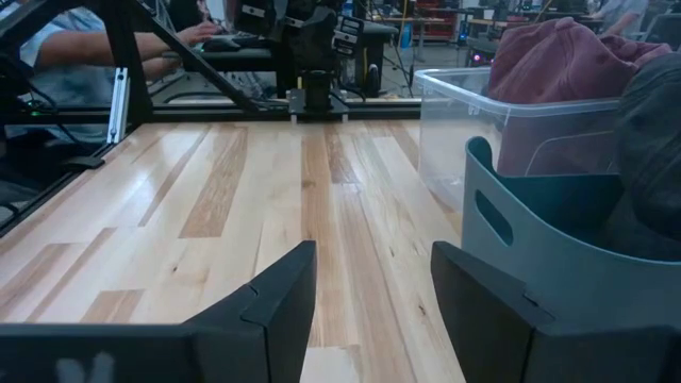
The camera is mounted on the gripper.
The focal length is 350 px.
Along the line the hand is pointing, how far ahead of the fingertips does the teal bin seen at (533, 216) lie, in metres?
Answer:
~0.093m.
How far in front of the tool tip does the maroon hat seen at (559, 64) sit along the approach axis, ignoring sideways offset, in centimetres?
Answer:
~28.8cm.
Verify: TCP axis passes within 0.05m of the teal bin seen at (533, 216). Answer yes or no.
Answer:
No.
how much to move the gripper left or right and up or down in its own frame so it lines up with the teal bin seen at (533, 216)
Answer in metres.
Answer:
Right: 0.104m / down: 0.029m.
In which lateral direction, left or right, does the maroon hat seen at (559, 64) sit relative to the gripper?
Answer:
Right.
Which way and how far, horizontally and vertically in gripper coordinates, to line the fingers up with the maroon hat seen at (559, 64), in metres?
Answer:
Right: 0.216m / up: 0.057m.
